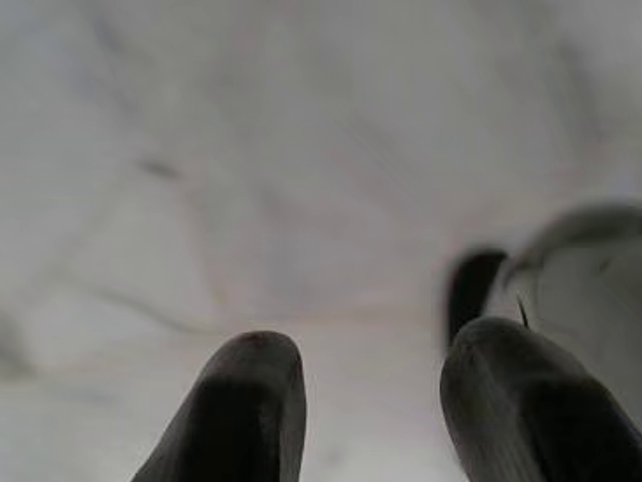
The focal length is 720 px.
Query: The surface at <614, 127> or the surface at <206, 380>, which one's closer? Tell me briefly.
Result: Should be the surface at <206, 380>.
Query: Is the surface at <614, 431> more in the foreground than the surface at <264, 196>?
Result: yes
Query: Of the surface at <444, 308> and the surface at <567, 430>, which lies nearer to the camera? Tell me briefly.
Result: I'd say the surface at <567, 430>.
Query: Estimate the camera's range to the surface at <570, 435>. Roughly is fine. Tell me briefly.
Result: Roughly 66 millimeters.
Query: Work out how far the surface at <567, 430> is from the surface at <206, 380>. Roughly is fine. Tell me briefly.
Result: ~48 millimeters
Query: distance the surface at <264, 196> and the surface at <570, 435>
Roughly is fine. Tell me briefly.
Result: Roughly 587 millimeters.
